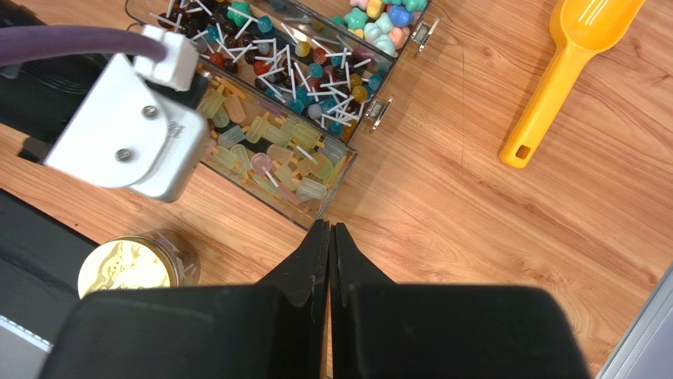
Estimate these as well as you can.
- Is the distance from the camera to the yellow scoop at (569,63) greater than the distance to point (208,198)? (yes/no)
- No
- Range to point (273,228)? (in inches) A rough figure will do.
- 14 inches
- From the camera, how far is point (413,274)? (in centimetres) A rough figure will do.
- 35 centimetres
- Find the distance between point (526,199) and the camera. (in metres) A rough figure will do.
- 0.34 metres
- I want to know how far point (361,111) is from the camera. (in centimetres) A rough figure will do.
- 32 centimetres
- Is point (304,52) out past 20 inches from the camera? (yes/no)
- No
